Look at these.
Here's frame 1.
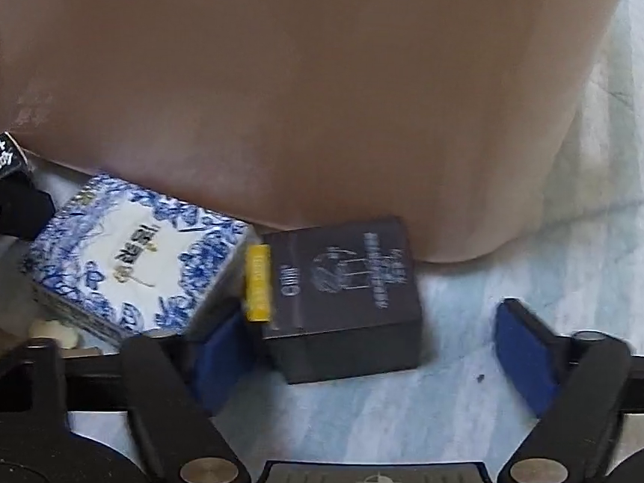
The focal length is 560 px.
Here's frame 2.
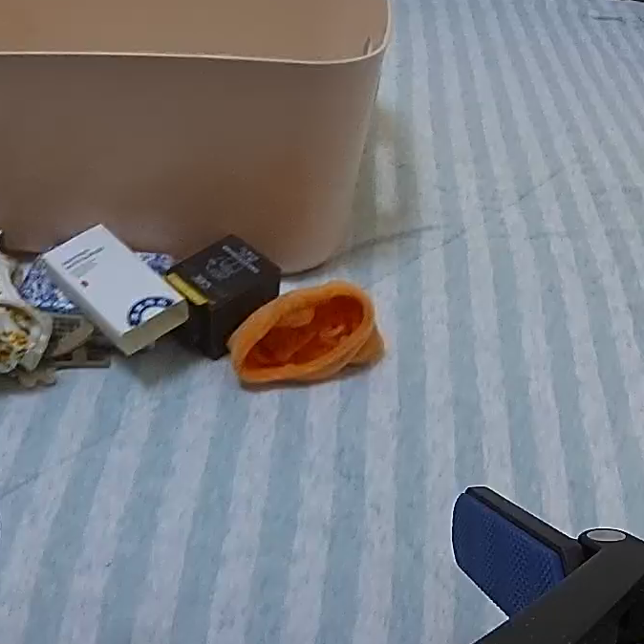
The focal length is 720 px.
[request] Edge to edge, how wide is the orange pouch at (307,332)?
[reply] 1.5 in
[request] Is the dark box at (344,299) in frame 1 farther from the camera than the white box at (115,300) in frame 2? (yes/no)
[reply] No
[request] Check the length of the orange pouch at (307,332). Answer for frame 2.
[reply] 2.4 in
